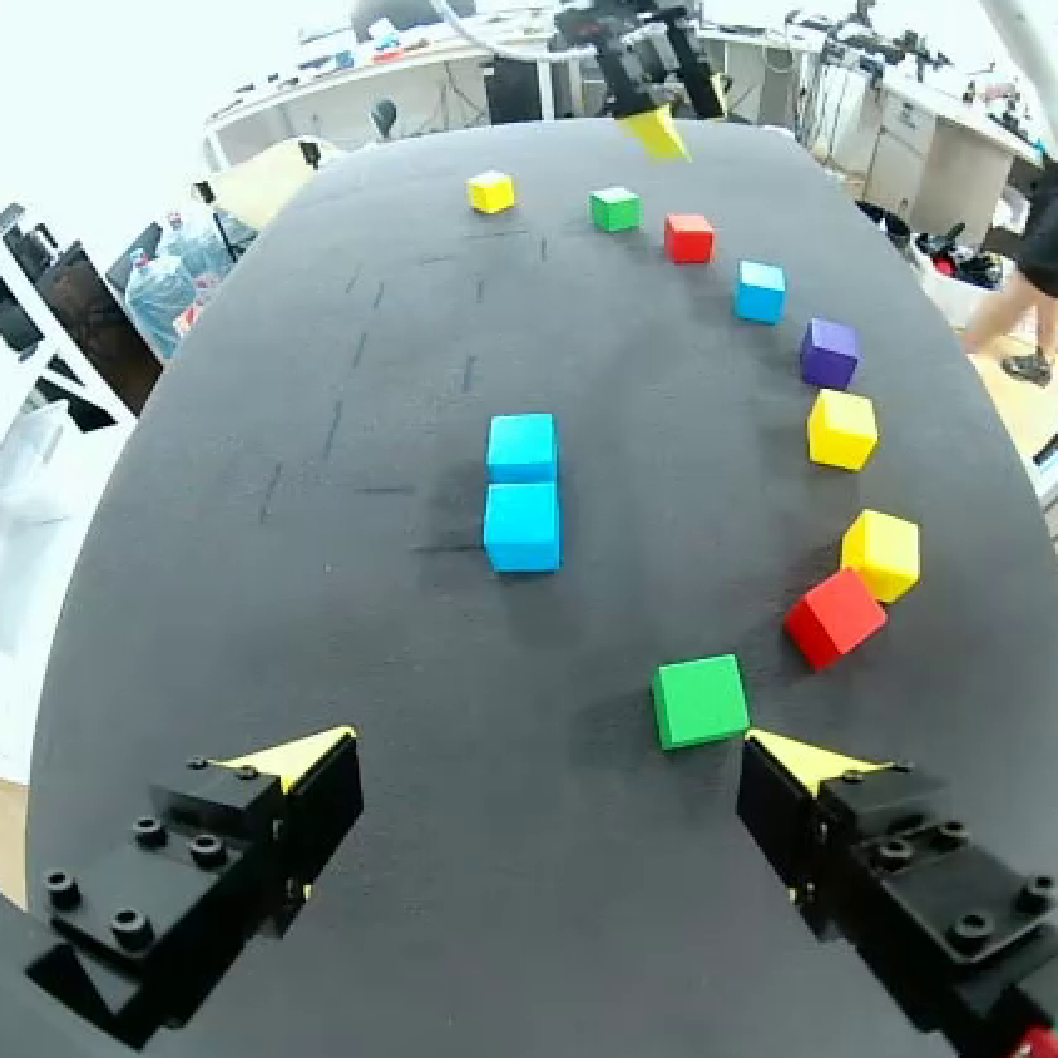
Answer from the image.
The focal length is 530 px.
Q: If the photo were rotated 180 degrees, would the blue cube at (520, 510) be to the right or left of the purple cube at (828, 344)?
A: right
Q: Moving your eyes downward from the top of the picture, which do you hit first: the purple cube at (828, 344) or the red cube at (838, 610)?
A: the purple cube
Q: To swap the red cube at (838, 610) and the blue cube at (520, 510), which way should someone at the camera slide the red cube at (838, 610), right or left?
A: left
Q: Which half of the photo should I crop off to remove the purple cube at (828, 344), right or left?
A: right
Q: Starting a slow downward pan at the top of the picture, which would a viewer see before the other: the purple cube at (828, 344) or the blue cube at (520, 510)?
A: the purple cube
